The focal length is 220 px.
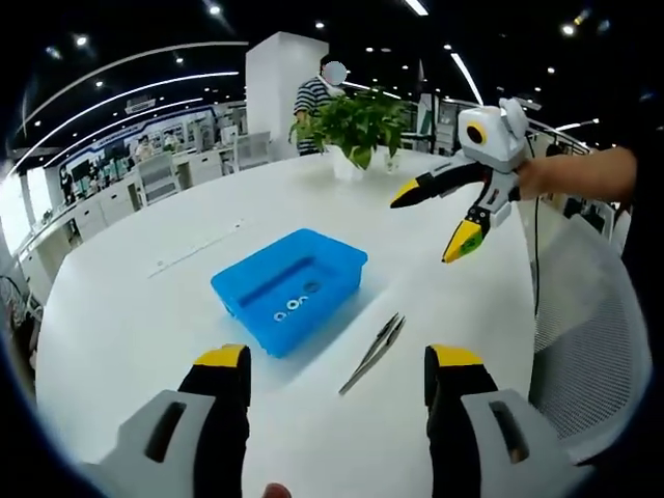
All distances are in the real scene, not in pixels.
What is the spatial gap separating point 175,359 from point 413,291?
32.7 centimetres

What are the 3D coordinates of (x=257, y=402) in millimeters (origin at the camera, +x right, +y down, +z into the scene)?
(-75, 145, 161)

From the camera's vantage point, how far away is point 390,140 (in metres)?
0.610

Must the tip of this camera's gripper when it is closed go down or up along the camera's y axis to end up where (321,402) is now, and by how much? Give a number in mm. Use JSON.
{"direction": "down", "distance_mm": 82}

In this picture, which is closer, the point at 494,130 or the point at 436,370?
the point at 436,370

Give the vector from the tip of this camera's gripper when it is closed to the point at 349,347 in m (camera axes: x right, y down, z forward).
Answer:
(0.010, 0.047, 0.106)

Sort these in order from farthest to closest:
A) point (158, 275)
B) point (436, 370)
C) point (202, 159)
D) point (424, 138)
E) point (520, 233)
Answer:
point (202, 159) → point (424, 138) → point (520, 233) → point (158, 275) → point (436, 370)

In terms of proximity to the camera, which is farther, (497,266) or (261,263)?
(497,266)

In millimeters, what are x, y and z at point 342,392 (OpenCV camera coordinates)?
(6, 136, 176)

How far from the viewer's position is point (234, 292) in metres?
0.261

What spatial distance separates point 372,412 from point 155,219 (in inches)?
30.34

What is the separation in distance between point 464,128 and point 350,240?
0.279 m

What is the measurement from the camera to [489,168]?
0.197 meters

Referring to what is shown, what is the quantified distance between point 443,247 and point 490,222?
0.685 feet

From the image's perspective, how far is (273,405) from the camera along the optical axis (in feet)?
0.527

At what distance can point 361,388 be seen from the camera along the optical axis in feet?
0.588

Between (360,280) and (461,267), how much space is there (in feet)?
0.598

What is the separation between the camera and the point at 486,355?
0.191 m

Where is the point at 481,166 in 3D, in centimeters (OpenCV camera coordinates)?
(17.8, -10.2, 21.1)

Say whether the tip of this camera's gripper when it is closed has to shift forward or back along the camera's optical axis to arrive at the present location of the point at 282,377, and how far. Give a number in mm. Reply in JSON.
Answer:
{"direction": "forward", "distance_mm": 72}

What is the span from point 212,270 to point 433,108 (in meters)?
2.154

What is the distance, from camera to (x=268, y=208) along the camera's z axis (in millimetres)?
546

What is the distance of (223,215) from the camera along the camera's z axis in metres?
0.522

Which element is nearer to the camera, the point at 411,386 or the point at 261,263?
the point at 411,386

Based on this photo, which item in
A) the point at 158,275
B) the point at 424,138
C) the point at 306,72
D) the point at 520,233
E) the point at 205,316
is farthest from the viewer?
the point at 306,72

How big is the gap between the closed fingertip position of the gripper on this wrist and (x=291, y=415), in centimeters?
10.9

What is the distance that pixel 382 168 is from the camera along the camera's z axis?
93.8 centimetres
